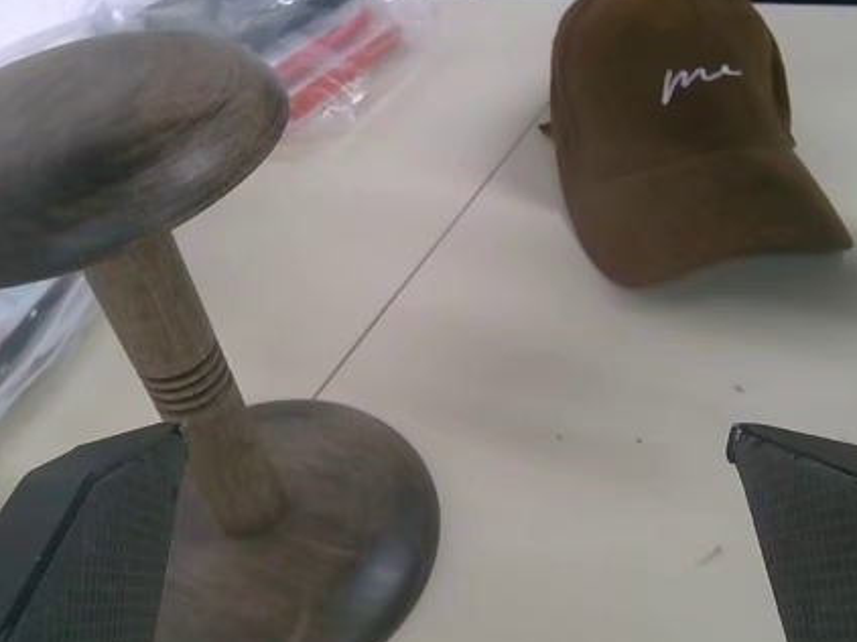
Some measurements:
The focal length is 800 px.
Lengthwise, the brim comes in at around 12.5 cm.
